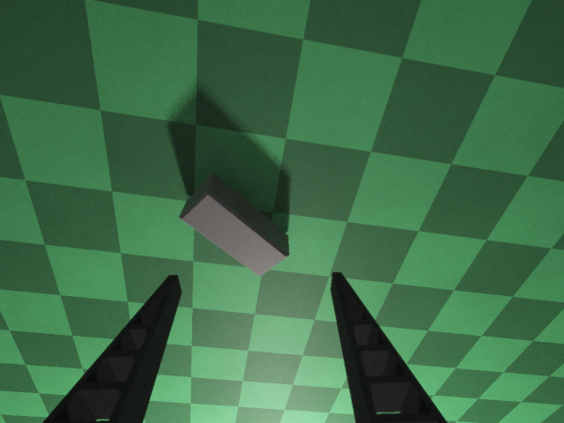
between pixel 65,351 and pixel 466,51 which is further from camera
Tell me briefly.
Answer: It's pixel 65,351.
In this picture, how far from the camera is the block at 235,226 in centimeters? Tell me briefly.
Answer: Roughly 16.9 cm from the viewpoint.
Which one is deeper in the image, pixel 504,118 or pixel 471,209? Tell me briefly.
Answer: I think pixel 471,209.
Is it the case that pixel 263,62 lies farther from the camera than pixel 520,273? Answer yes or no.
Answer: No
